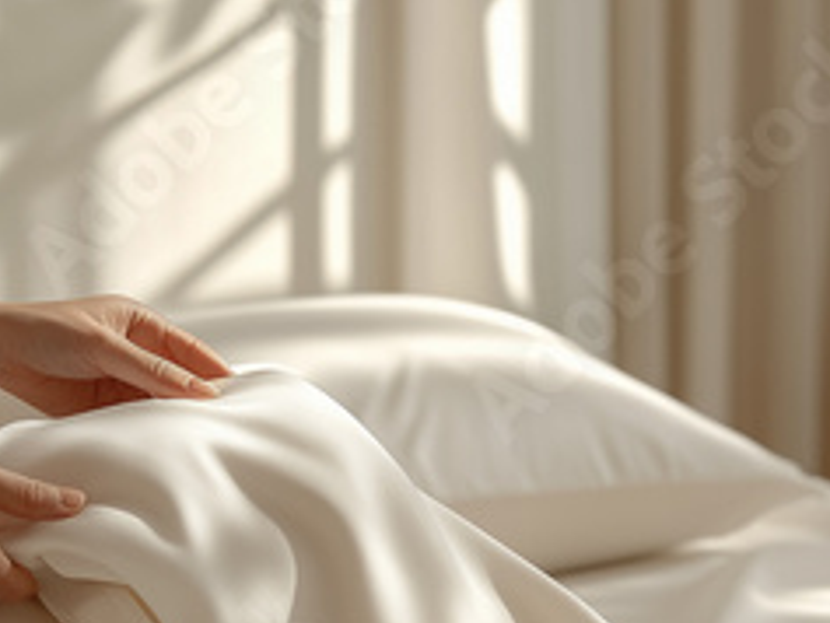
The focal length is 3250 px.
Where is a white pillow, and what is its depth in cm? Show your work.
Pixel: (513, 421)
Edges: (176, 316), (758, 512)
Size in pixels = √((758 - 176)² + (512 - 316)²) = 614 px
Actual size ≈ 48.3 cm
Depth = focal length × actual size / size in pixels = 3250 × 48.3 / 614 = 255.7 cm
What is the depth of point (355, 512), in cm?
198.9
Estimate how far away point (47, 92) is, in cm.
277.0
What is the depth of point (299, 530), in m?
1.994
